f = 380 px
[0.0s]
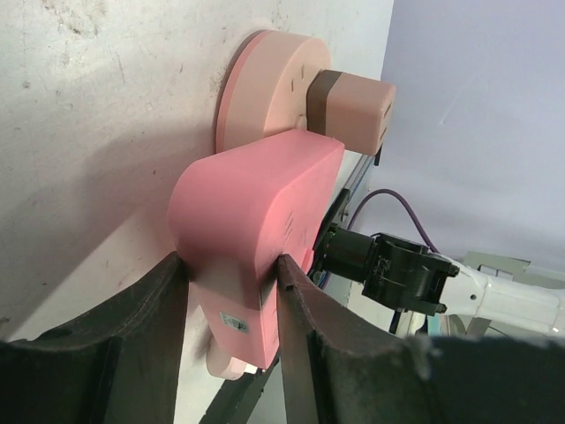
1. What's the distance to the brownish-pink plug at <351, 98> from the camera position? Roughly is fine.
About 22cm from the camera.
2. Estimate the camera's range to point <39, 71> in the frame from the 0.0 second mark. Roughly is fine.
I'd say 11cm.
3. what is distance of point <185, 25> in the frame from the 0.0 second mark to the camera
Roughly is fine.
Around 16cm.
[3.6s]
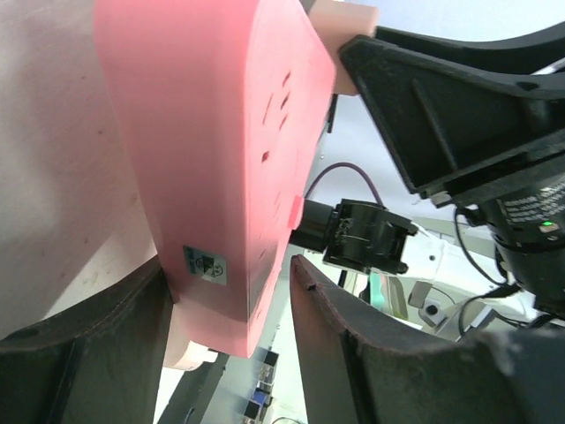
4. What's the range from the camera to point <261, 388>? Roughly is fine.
Looks like 91cm.
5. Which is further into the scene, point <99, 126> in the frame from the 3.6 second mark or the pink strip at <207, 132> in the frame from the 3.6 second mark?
It would be point <99, 126> in the frame from the 3.6 second mark.
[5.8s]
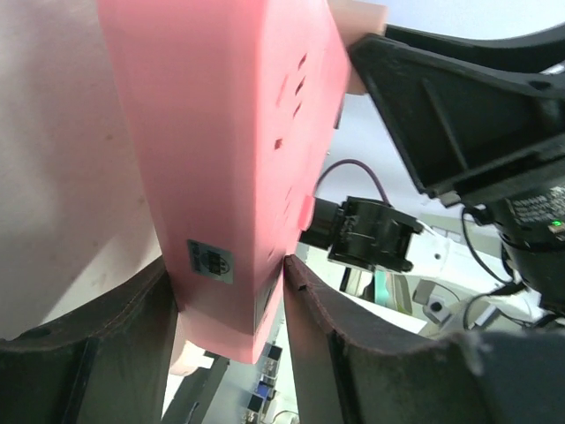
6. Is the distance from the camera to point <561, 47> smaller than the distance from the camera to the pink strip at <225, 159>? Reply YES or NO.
NO
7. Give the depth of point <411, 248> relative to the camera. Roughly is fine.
I'd estimate 45cm.
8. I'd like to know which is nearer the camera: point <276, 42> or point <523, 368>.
point <523, 368>
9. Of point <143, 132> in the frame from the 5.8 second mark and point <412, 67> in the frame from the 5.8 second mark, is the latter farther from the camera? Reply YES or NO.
YES
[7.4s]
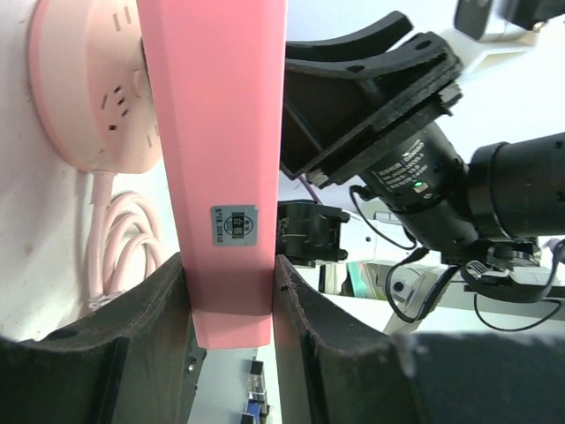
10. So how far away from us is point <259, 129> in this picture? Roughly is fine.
The depth is 9cm.
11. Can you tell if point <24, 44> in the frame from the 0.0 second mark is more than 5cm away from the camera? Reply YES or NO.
YES
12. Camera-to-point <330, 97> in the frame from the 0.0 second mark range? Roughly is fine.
Depth: 22cm.
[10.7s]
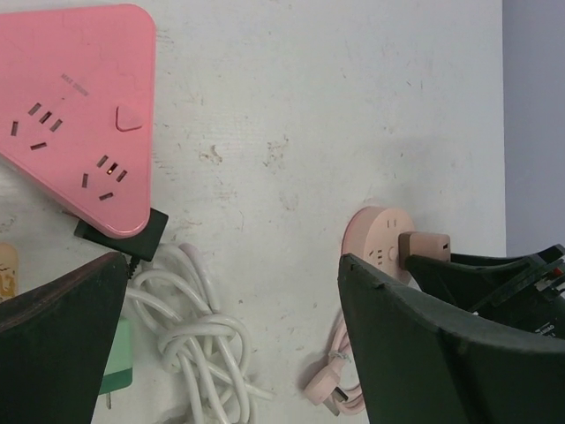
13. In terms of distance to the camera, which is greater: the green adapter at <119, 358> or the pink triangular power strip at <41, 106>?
The green adapter is more distant.
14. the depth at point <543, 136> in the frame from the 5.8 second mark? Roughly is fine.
Looks like 18cm.
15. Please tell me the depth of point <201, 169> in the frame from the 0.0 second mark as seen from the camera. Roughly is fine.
Estimated at 12cm.
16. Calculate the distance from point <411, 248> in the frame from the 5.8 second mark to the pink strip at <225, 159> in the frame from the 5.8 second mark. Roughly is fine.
About 41cm apart.
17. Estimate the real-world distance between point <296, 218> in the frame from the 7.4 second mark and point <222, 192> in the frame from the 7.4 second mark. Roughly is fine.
Best guess: 36cm.
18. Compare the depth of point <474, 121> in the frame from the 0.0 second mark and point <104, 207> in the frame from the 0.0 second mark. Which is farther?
The farther one is point <474, 121> in the frame from the 0.0 second mark.
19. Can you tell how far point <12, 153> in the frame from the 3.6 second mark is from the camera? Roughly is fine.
It's 10cm away.
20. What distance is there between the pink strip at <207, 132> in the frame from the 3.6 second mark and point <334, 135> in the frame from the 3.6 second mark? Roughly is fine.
Roughly 71cm in a straight line.
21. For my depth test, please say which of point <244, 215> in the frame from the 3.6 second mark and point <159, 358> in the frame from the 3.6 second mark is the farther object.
Looks like point <159, 358> in the frame from the 3.6 second mark.
